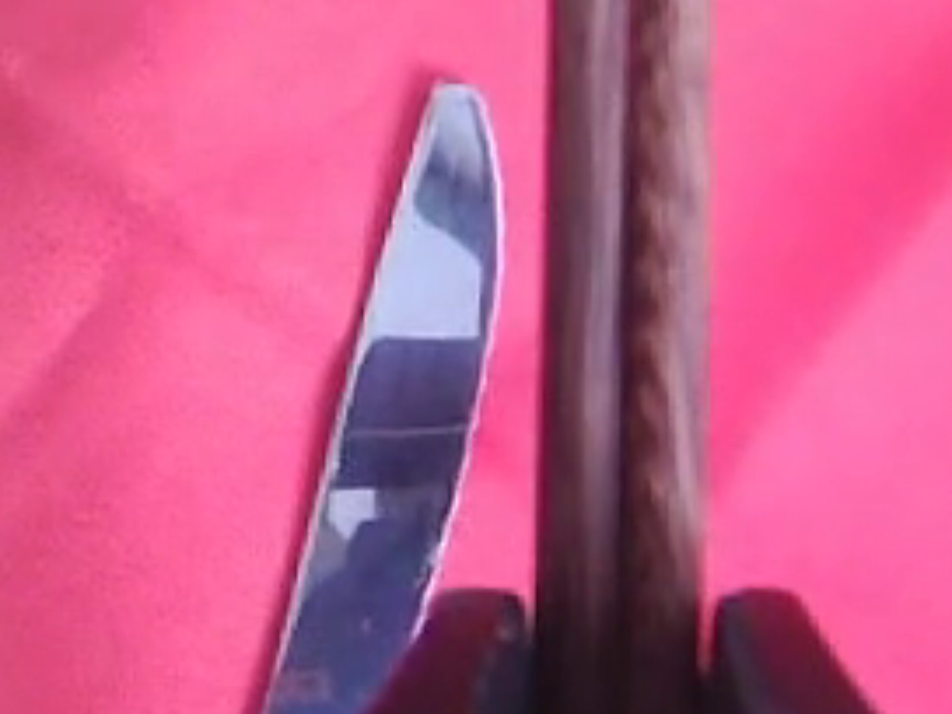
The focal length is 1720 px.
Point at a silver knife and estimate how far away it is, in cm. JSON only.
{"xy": [397, 449], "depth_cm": 21.5}
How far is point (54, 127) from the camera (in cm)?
21.6
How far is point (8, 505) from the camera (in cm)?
21.2
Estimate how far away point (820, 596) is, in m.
0.216
